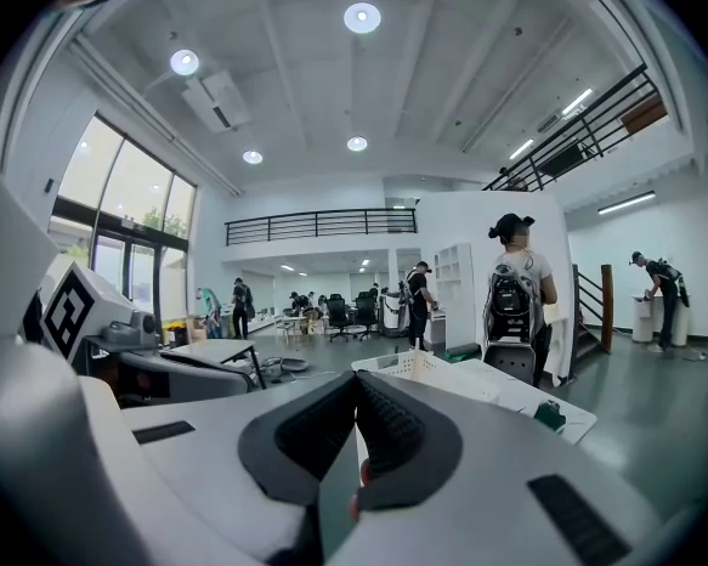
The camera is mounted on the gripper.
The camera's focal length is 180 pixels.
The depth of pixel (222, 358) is 1.21 meters.
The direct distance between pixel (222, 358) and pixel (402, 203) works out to 7.02 meters.
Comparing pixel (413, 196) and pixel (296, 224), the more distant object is pixel (413, 196).
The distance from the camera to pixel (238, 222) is 4.97 meters.
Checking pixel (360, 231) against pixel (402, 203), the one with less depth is pixel (360, 231).
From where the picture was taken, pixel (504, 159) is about 4.97 meters away.
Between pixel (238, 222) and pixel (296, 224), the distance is 1.93 meters.
